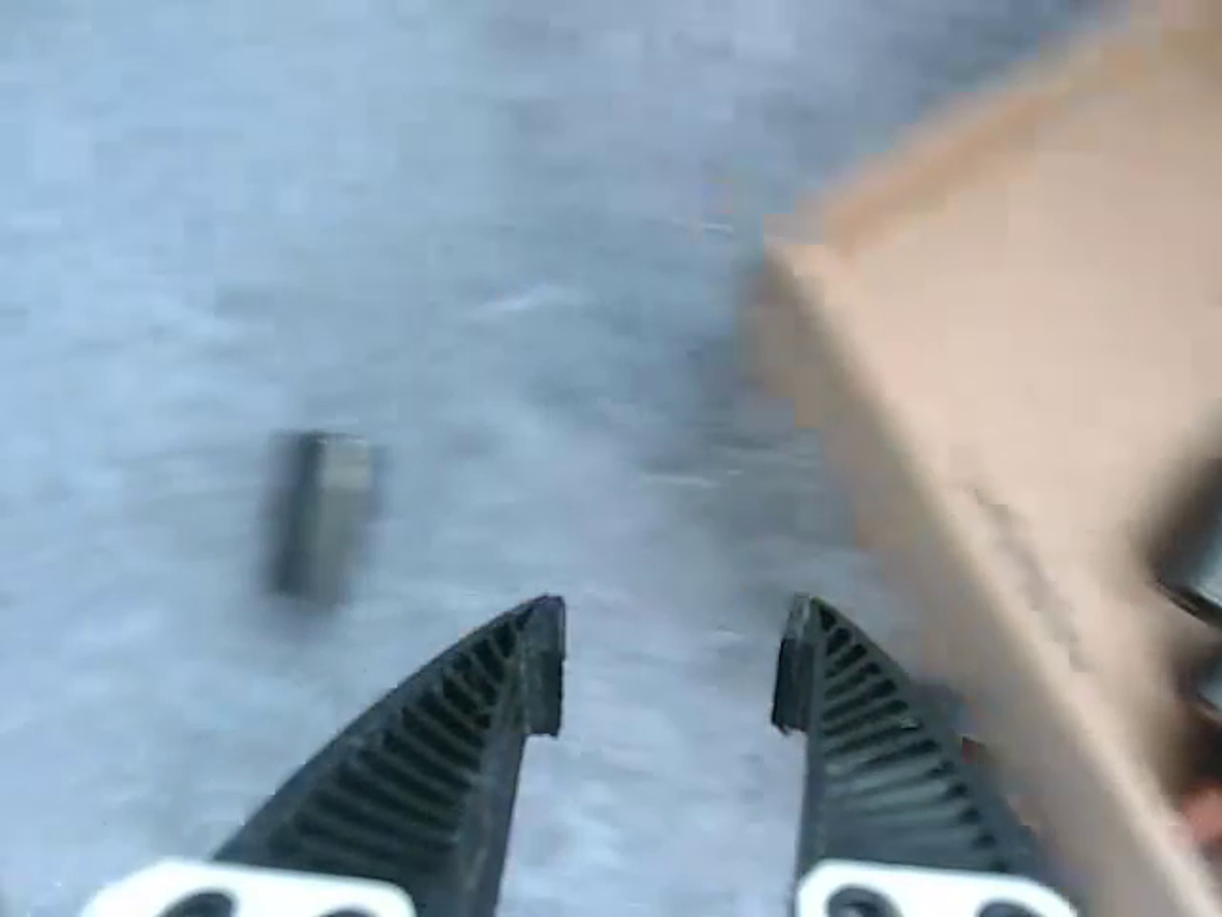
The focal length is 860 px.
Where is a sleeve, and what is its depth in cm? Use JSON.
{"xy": [319, 511], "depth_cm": 17.2}
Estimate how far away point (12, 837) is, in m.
0.18
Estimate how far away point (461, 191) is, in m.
0.19
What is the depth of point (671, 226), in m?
0.19
